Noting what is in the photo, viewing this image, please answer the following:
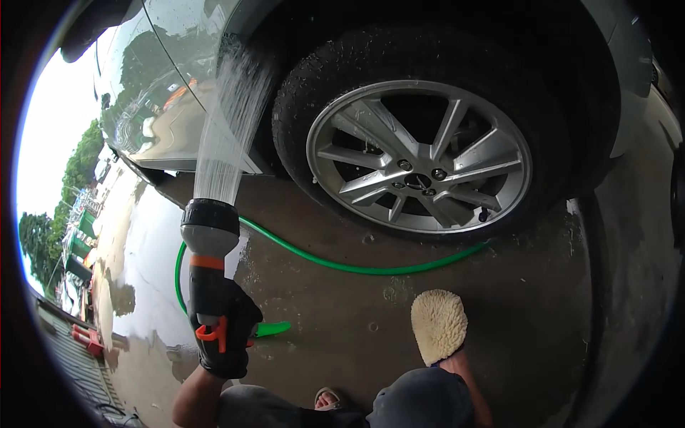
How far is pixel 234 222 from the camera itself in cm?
17.2

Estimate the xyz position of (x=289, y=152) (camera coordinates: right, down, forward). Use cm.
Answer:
(-13.3, -9.5, 43.7)

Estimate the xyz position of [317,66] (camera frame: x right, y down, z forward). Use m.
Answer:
(-0.048, -0.177, 0.252)

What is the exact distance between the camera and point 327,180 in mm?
526

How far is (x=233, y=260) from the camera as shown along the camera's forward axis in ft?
2.70

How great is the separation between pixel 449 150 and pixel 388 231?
1.325 ft

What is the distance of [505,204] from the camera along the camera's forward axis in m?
0.40

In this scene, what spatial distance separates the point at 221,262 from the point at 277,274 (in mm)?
642

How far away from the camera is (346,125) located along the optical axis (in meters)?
0.36

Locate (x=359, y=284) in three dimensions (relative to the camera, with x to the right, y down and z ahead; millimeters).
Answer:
(20, 272, 660)

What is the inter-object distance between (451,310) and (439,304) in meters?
0.04

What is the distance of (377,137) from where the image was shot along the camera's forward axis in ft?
1.21

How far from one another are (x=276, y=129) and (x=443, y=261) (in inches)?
22.68

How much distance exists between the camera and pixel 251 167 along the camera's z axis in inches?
22.89

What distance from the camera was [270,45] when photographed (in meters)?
0.25

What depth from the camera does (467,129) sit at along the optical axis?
1.136 feet

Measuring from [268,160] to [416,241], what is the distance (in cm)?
49.5
